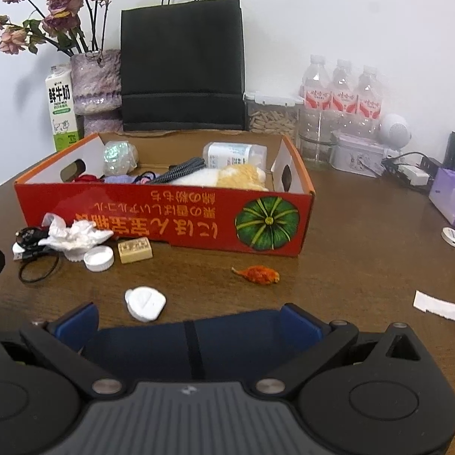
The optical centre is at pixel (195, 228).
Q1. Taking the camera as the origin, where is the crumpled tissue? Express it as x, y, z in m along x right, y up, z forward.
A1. (-0.111, 0.004, 0.260)

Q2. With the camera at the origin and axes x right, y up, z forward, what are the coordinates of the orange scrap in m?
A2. (0.060, -0.032, 0.237)

